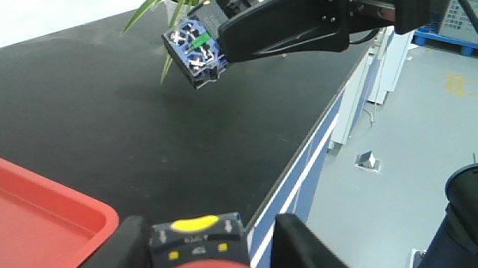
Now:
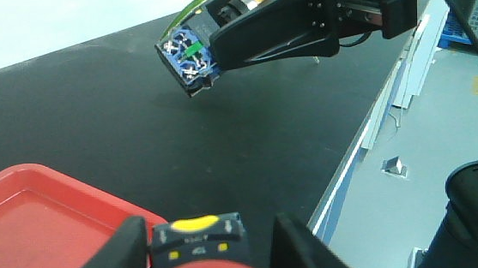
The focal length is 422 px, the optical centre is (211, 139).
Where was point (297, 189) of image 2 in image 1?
[250, 178]
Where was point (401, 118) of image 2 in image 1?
[375, 113]
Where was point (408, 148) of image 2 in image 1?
[382, 143]
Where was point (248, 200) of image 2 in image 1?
[200, 189]
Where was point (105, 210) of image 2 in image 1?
[51, 198]
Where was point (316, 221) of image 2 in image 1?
[266, 209]
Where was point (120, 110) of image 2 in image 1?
[80, 102]
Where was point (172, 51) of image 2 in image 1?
moved
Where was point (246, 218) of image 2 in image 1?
[197, 207]
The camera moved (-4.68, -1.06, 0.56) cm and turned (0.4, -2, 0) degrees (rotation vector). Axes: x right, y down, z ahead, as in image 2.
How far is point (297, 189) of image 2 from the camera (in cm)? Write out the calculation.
Match in image 1: (250, 178)
Lens distortion: small
Corrected for the turn = (250, 178) rotated by (-0.4, 2, 0) degrees = (265, 181)
Shift in x = 265 − 297 = -32 px
Pixels from centre = 265 − 211 = 54 px
Depth = (focal length × move right − pixels from centre × move ahead) / shift = (422 × (-4.68) − 54 × 0.56) / (-32) = (-1974.96 − 30.24) / (-32) = -2005.2 / (-32) = 62.7 cm
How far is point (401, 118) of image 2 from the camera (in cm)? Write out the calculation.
Match in image 1: (375, 113)
Lens distortion: small
Corrected for the turn = (375, 113) rotated by (-0.4, 2, 0) degrees = (392, 116)
Shift in x = 392 − 401 = -9 px, too small to triangulate
Estimated depth ≈ 268.7 cm
